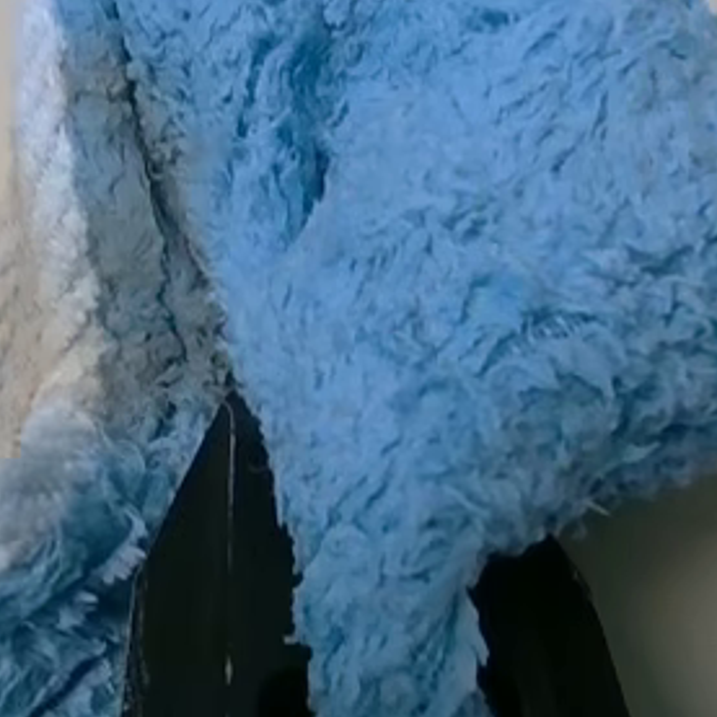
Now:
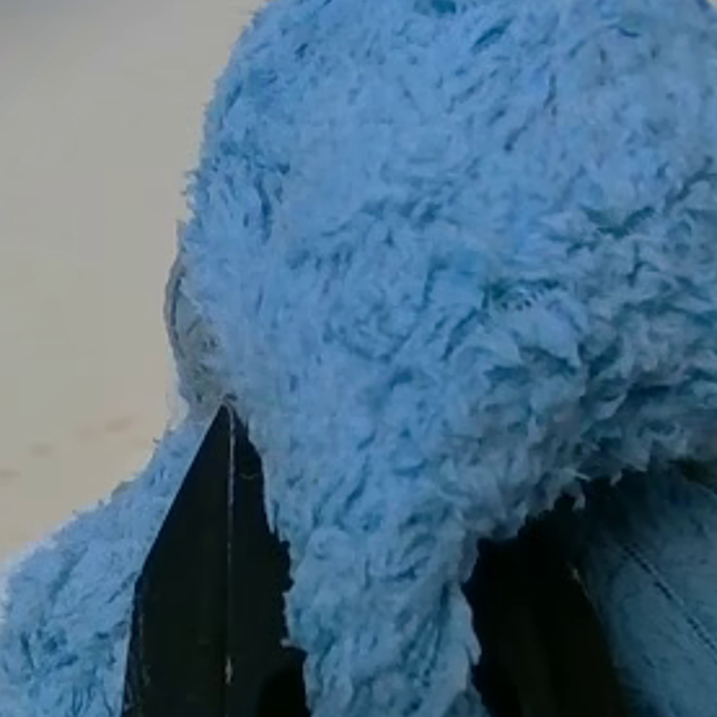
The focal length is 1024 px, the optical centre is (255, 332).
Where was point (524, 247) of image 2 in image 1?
moved
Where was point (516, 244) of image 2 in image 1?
moved
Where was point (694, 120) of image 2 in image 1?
moved
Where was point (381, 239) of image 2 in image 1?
moved
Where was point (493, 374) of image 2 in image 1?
moved
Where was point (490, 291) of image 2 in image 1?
moved
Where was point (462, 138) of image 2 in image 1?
moved
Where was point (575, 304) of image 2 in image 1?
moved
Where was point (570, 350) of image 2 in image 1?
moved
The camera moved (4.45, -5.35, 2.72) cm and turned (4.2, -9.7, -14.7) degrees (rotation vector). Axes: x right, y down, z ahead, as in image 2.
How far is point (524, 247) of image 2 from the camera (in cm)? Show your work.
Match in image 1: it moved, so can't triangulate
Depth by eye ≈ 8.1 cm
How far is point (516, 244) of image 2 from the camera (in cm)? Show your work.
Match in image 1: it moved, so can't triangulate
Depth by eye ≈ 8.1 cm
